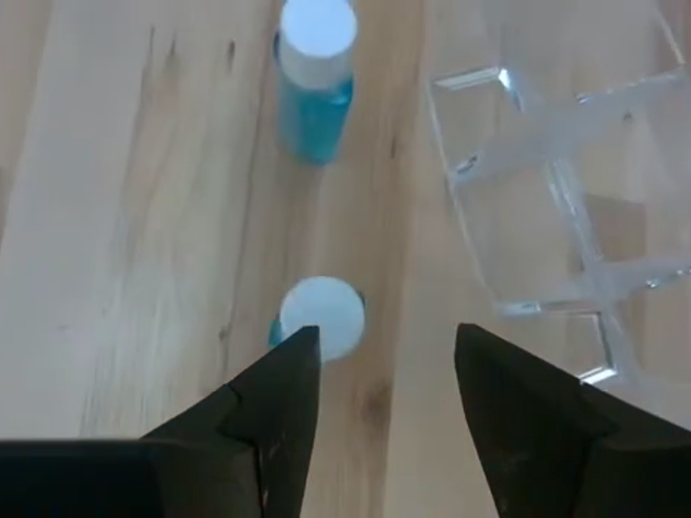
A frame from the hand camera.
To point right at the white cap at [327, 51], I need to shift 0.02 m left and 0.07 m up.
Along the camera's viewing axis, the white cap at [327, 51] is 0.14 m out.
